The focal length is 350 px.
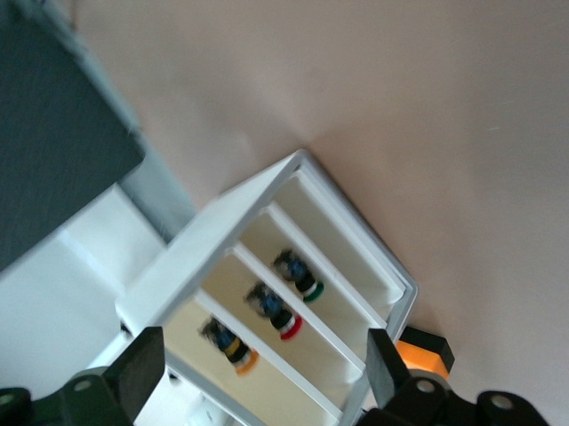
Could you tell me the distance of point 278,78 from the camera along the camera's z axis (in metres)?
0.393

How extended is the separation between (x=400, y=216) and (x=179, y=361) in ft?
1.000

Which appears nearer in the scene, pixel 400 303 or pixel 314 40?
pixel 314 40

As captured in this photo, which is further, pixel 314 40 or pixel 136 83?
pixel 136 83

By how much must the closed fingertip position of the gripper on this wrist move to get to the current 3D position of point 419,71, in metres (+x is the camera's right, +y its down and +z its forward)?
(0.123, -0.186, 0.127)

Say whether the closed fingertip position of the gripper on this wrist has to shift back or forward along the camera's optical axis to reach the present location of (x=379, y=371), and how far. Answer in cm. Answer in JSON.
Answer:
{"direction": "back", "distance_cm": 3.5}

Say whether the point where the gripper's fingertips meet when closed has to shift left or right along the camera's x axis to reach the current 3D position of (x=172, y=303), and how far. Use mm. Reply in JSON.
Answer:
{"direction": "left", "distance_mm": 103}

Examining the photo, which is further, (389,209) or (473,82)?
(389,209)

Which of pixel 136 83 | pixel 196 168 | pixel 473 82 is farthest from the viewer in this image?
pixel 196 168

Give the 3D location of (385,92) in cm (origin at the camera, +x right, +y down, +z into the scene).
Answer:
(9.3, -11.8, 32.5)

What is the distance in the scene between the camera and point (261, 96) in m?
0.432

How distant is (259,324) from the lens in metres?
0.450

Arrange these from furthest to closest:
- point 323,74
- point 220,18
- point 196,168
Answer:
point 196,168
point 220,18
point 323,74

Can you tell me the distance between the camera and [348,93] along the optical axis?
35.2 cm

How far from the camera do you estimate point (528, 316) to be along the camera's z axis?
0.424 m

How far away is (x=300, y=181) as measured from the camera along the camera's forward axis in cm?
45.9

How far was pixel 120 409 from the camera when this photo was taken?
90mm

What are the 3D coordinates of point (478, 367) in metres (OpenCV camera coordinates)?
(0.330, 0.261, 0.589)

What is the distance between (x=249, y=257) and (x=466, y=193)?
0.240 meters

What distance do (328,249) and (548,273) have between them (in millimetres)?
253

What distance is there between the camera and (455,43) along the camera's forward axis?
0.850ft

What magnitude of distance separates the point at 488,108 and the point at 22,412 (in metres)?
0.333

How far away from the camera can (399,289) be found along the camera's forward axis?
514mm

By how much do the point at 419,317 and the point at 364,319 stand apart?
150 mm

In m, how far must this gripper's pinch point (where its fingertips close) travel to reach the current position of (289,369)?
0.250

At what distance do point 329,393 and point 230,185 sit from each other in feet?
1.307

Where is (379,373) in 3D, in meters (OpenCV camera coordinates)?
(0.035, 0.059, 0.129)
